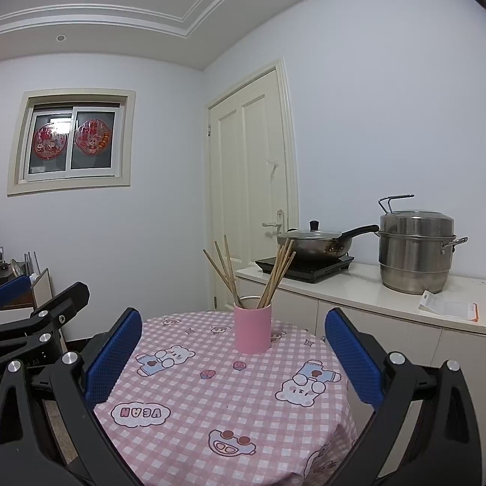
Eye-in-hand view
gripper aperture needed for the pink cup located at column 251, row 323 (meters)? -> Approximately 0.075 meters.
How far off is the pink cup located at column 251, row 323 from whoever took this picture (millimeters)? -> Approximately 444 millimeters.
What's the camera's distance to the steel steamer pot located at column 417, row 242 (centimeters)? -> Approximately 50.1 centimeters.
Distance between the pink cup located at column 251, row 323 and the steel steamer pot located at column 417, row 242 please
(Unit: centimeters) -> Approximately 51.4 centimeters.
